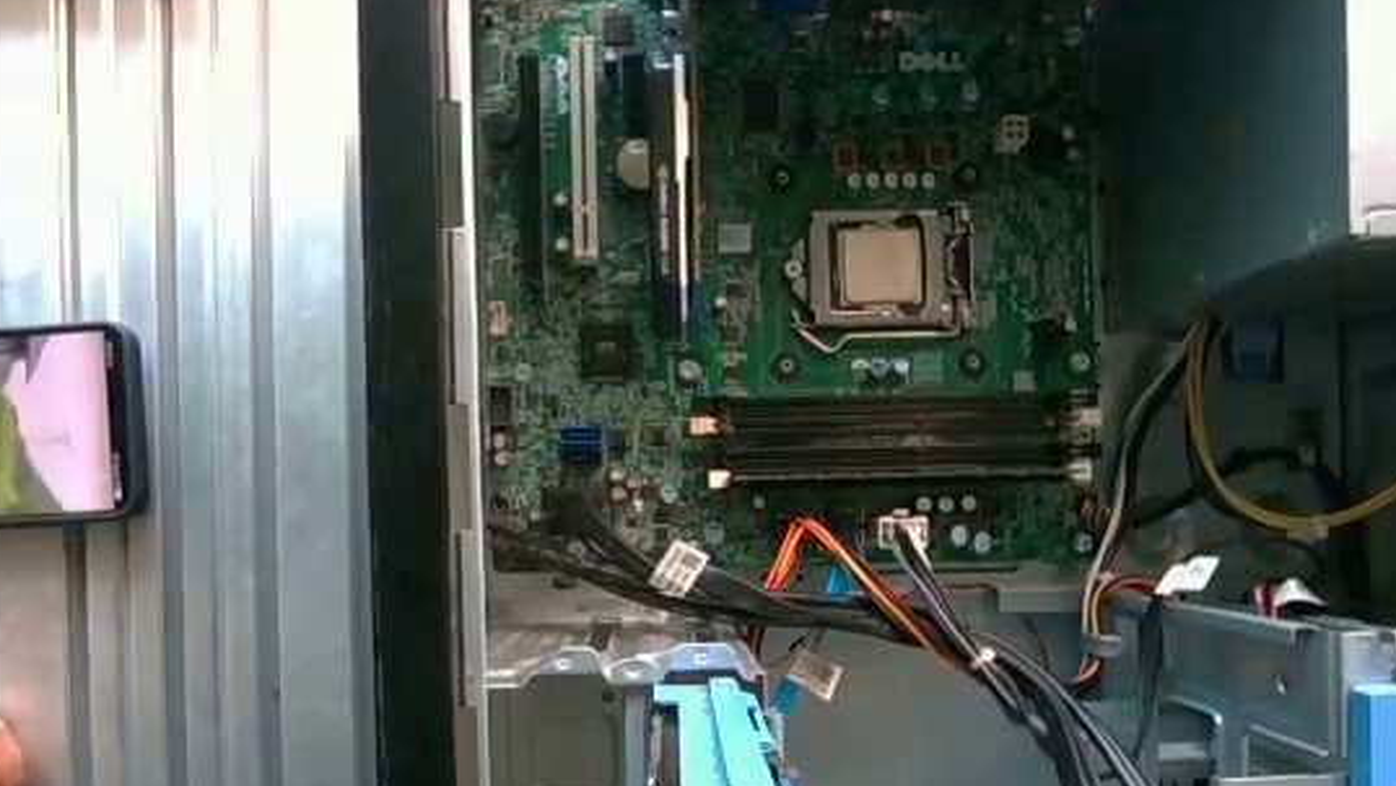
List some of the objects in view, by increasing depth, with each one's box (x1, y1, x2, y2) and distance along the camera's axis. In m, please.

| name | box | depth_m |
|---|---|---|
| black cable bundle | [488, 516, 908, 643] | 0.343 |
| black cable bundle | [1126, 433, 1352, 532] | 0.419 |
| blue plastic latch | [1222, 322, 1284, 384] | 0.422 |

